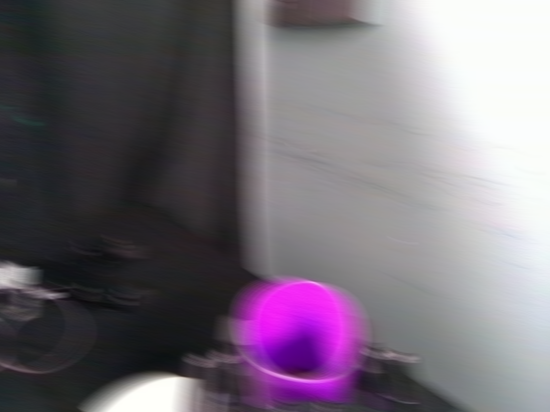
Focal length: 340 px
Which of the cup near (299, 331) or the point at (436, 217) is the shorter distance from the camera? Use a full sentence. Comparing the cup near (299, 331) with the point at (436, 217), the nearer to the camera is the cup near (299, 331).
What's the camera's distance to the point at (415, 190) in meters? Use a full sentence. The scene depth at the point at (415, 190) is 0.695m.
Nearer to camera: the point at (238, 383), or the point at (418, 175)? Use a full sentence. In the comparison between the point at (238, 383) and the point at (418, 175), the closer to the camera is the point at (238, 383).
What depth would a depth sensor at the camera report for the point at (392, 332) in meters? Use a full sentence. The range from the camera to the point at (392, 332) is 0.813m.
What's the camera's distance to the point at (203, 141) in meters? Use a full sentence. In camera coordinates, the point at (203, 141) has a depth of 0.950m.
